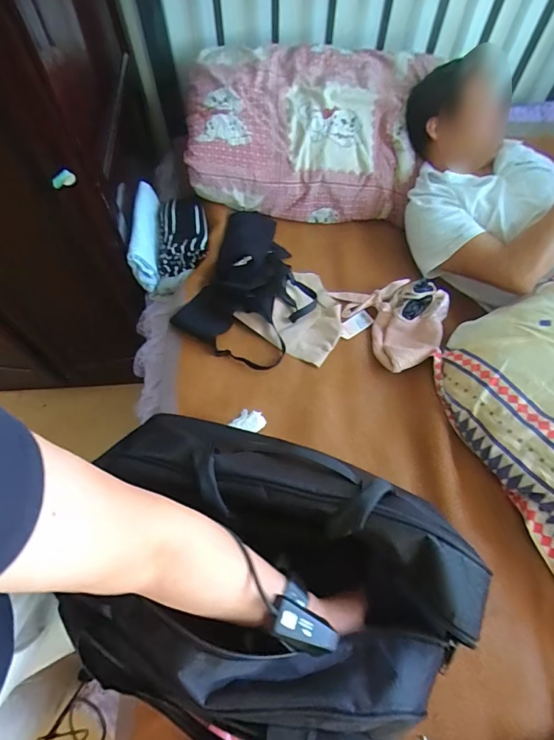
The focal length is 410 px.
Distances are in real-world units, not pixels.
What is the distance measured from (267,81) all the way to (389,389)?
0.824 meters

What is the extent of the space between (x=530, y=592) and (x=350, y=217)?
2.989 ft

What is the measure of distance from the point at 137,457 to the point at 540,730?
710 mm

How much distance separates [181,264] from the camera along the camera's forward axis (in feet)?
3.213

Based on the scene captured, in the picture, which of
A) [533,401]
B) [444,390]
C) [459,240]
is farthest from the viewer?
[459,240]

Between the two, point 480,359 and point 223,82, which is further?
point 223,82

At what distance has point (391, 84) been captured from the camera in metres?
1.047

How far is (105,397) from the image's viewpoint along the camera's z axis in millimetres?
1355

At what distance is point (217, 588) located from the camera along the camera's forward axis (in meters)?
0.371

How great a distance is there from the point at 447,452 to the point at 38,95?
0.890 meters

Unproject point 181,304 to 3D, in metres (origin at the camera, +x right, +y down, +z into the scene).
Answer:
(-0.222, -0.153, 0.957)

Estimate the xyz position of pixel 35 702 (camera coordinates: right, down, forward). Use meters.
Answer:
(-0.416, 0.572, 0.707)

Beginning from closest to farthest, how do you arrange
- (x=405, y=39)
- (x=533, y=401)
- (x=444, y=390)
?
(x=533, y=401) < (x=444, y=390) < (x=405, y=39)

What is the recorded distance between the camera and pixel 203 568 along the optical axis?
0.357 metres

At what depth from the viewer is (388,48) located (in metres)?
1.151

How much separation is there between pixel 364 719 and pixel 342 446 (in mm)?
513

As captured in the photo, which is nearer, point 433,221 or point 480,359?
point 480,359

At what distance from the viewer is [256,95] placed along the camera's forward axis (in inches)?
40.40

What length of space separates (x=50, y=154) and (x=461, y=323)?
86.3cm

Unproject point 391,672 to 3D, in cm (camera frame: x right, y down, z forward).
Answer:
(11.7, 30.7, 41.7)

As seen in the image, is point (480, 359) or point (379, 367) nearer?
point (480, 359)

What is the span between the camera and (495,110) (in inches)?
37.89

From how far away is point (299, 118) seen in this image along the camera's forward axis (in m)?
1.018
